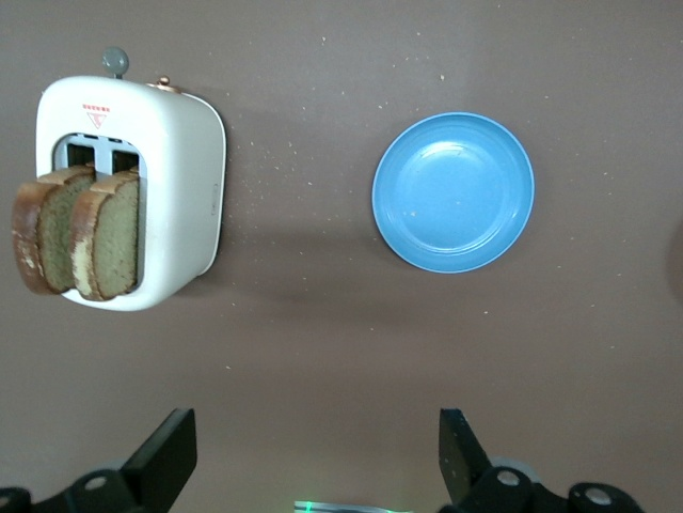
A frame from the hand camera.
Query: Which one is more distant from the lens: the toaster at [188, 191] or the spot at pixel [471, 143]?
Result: The spot at pixel [471, 143]
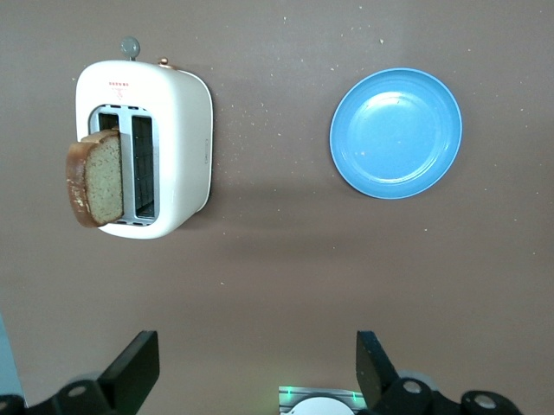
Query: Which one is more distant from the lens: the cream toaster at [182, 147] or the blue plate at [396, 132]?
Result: The blue plate
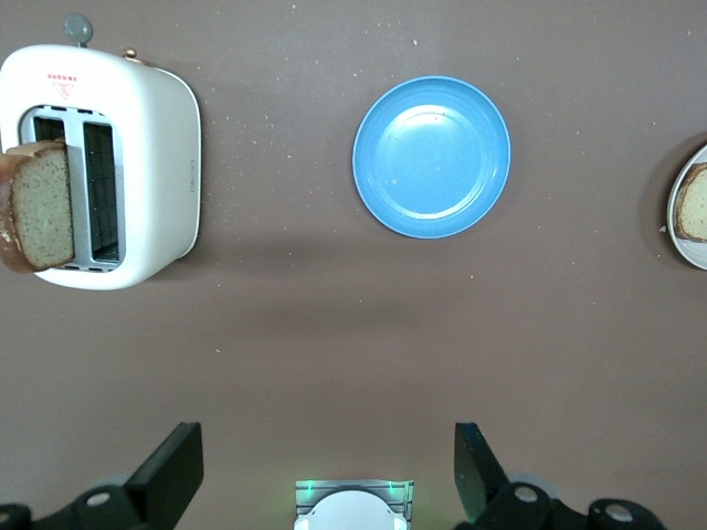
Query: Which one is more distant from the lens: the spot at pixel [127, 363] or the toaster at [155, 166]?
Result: The spot at pixel [127, 363]
